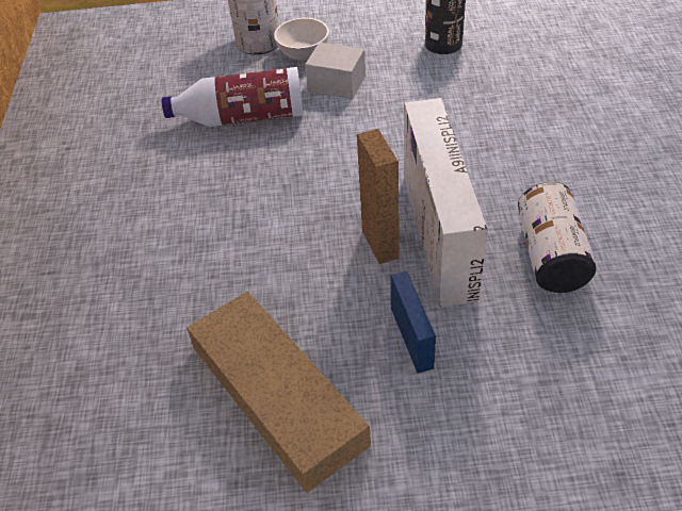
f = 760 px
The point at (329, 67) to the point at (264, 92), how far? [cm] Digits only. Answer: 11
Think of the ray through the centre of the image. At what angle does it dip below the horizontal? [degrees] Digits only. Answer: 48
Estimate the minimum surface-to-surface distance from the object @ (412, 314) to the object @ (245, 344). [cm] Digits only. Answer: 9
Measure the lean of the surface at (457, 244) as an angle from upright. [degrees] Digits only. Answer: 0
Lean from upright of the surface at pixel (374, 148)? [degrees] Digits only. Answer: 90
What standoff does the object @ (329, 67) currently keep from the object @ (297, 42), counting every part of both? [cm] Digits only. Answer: 1
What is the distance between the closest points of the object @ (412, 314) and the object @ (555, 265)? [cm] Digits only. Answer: 14
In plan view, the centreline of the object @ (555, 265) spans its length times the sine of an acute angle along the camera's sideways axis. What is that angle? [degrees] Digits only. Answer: 3
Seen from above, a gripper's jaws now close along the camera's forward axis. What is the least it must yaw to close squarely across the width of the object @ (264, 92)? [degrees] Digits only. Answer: 7
